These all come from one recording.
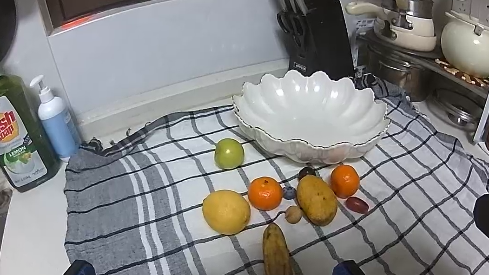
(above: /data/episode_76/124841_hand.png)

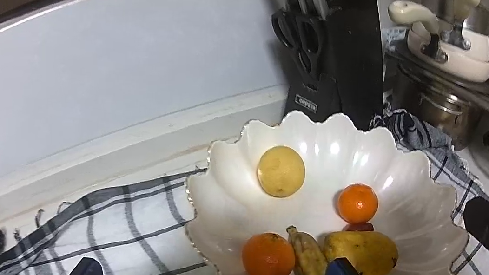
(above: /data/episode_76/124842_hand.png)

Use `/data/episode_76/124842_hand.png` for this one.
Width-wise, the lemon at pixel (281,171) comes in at 5.5 centimetres.
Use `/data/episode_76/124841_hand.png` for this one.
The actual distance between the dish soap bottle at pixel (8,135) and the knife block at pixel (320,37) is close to 64.0 centimetres.
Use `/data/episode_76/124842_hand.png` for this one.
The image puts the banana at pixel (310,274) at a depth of 22.9 centimetres.
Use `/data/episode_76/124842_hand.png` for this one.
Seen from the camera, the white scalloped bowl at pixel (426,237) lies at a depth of 23.8 centimetres.
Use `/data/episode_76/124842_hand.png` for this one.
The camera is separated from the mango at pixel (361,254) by 22.4 centimetres.
